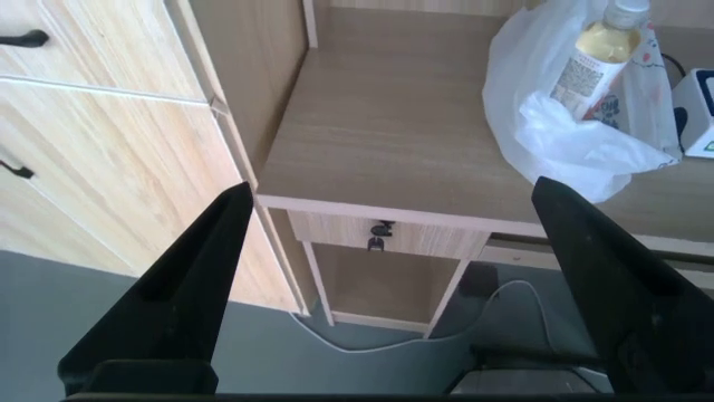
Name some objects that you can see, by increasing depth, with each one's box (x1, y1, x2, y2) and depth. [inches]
1. wooden cabinet: [0, 0, 204, 99], 14.5 in
2. white plastic bag: [483, 0, 682, 202], 15.6 in
3. plastic bottle: [550, 0, 649, 119], 16.8 in
4. wooden cabinet: [259, 0, 714, 336], 19.3 in
5. wooden cabinet: [0, 169, 133, 275], 34.7 in

